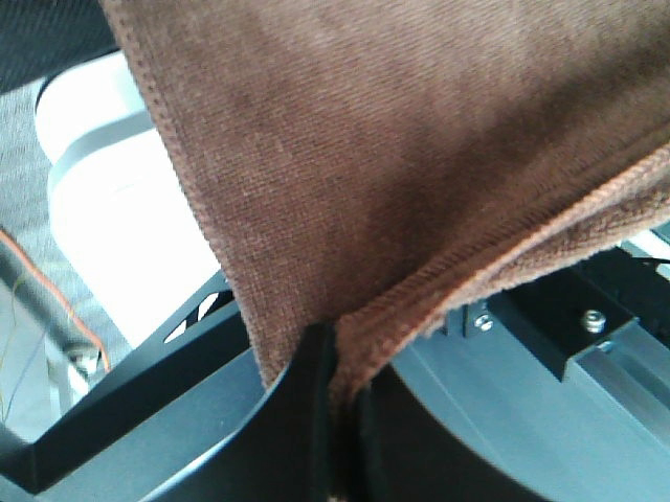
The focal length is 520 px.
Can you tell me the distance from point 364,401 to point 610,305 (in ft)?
0.69

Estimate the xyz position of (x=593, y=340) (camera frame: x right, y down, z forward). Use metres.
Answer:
(0.121, 0.052, 0.242)

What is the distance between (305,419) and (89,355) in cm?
125.1

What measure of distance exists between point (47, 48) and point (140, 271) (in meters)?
0.31

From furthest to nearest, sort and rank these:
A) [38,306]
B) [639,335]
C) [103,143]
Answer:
1. [38,306]
2. [103,143]
3. [639,335]

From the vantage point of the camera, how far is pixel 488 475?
6.4cm

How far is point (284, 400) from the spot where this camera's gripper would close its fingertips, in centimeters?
3.7

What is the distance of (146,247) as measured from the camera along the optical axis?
43.3 cm

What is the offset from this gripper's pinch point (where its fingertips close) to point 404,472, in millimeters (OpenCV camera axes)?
(9, -1, -56)

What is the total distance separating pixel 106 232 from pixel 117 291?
0.223 ft

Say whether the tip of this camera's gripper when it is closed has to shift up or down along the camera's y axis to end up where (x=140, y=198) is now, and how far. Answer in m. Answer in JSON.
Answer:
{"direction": "up", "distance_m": 0.055}

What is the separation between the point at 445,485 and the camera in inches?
2.43

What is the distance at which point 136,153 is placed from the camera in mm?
381

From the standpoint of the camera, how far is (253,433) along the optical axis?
0.07 metres

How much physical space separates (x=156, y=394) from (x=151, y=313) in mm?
240

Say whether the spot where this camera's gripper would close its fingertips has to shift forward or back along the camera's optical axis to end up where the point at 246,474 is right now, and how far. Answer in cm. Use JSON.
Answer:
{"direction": "back", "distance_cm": 5.6}

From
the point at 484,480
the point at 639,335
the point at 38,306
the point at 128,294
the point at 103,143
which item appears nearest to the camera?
the point at 484,480

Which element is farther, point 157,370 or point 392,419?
point 157,370

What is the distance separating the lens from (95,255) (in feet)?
1.40

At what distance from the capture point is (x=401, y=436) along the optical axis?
0.244 feet

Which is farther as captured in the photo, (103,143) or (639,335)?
(103,143)

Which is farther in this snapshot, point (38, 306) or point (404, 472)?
point (38, 306)

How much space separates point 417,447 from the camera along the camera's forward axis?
71 millimetres

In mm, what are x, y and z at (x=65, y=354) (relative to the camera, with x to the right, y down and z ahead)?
(-590, 278, 1151)

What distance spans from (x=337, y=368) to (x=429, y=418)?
2.4 cm

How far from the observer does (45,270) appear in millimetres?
1025

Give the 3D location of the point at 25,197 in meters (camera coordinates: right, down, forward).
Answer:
(-0.548, -0.055, 0.931)
